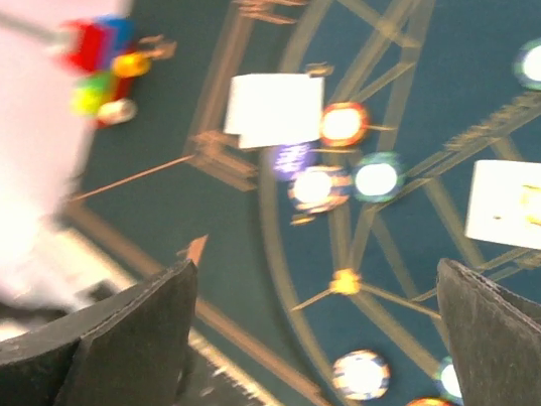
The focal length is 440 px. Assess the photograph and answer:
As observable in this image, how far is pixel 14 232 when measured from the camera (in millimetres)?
729

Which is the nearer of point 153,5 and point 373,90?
point 373,90

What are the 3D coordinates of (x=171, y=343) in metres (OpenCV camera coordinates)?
(-0.027, 0.039, 0.125)

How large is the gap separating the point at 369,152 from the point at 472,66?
112 mm

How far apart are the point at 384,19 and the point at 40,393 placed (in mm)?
405

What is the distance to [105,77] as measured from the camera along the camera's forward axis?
58.8 centimetres

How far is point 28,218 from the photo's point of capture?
0.73 m

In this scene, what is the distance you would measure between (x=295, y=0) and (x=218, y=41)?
0.360ft

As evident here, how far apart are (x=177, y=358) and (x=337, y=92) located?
0.34 m

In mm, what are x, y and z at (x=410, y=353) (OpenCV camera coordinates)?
(121, 130, 363)

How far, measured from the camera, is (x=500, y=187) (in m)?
0.33

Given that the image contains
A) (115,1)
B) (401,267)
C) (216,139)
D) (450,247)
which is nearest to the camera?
(450,247)

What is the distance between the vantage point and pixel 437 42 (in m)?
0.36

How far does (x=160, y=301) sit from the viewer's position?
11.8cm

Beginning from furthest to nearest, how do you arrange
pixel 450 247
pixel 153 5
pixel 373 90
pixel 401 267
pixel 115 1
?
pixel 115 1 > pixel 153 5 > pixel 373 90 > pixel 401 267 > pixel 450 247

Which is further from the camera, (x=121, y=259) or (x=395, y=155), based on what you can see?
(x=121, y=259)

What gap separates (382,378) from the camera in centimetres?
35.9

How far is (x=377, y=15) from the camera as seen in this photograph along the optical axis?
40.0 centimetres

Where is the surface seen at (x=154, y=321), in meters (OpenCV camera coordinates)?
(-0.029, 0.030, 0.113)

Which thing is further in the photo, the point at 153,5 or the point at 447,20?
the point at 153,5

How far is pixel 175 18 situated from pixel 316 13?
0.21 meters

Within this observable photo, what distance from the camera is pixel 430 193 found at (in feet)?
1.18

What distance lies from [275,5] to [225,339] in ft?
1.21
